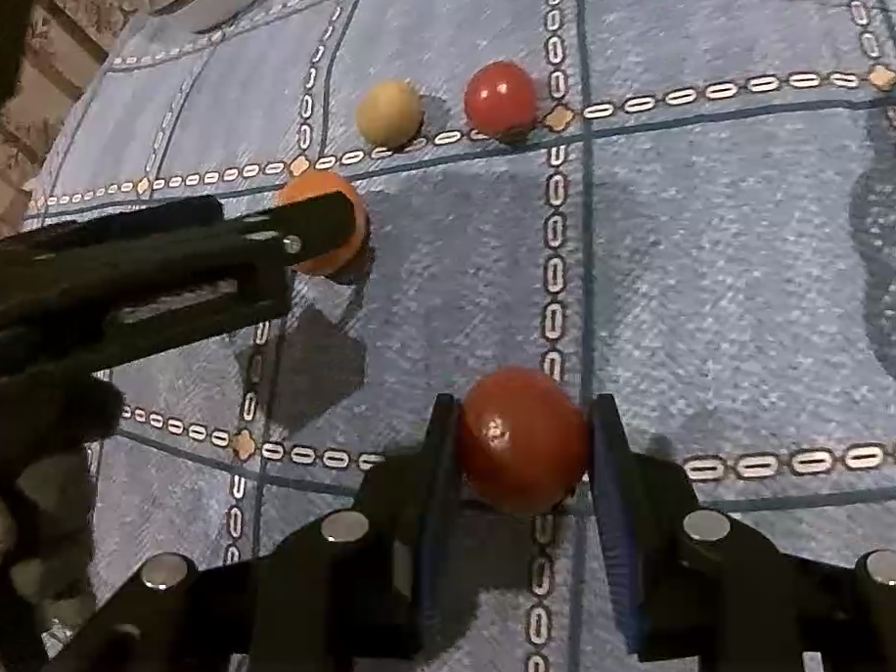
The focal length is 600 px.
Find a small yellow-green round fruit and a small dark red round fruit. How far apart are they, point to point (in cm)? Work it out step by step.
Small yellow-green round fruit: at (392, 110), depth ≈ 23.6 cm
Small dark red round fruit: at (523, 445), depth ≈ 10.6 cm
Offset across the image ≈ 10.9 cm
Depth offset = 23.6 − 10.6 = 13.0 cm
Straight-line distance = √(offset across the image² + depth offset²) = √(10.9² + 13.0²) = 17.0 cm
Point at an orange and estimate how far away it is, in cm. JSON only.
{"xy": [317, 176], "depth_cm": 22.4}
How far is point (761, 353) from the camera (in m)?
0.168
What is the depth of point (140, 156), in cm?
32.4
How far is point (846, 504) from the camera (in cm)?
14.1
